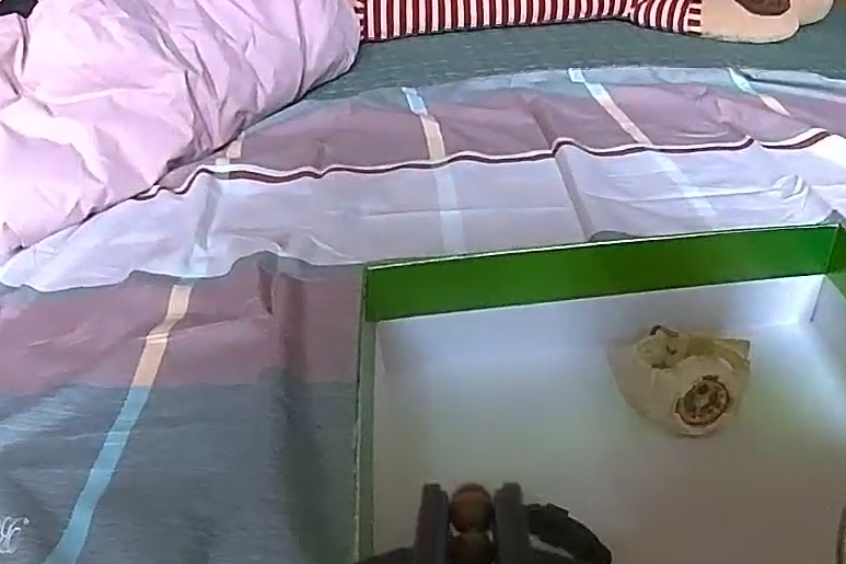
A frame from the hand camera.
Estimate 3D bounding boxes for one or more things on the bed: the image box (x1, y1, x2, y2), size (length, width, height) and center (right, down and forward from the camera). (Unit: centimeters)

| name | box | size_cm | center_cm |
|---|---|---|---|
| gold brooch | [674, 375, 733, 428] | [2.5, 1.2, 2.7] | [14.1, 6.4, 31.5] |

